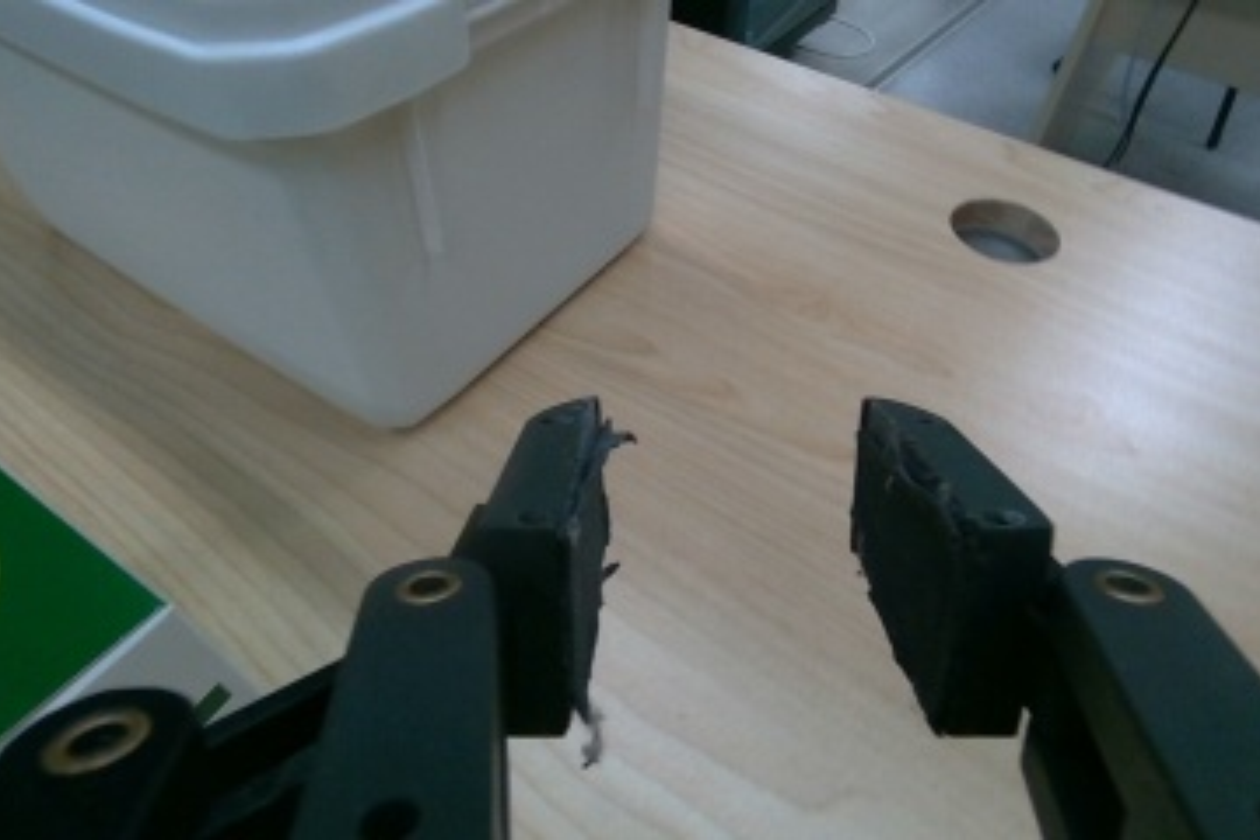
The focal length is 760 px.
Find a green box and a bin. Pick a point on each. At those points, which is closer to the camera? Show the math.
Green box: at (15, 593), depth: about 13.5 cm
Bin: at (316, 194), depth: about 17.6 cm
Compare the depths: 13.5 < 17.6
Closer to the camera: green box
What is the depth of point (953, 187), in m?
0.368
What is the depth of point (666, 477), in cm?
24.9
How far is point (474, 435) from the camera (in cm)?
25.6
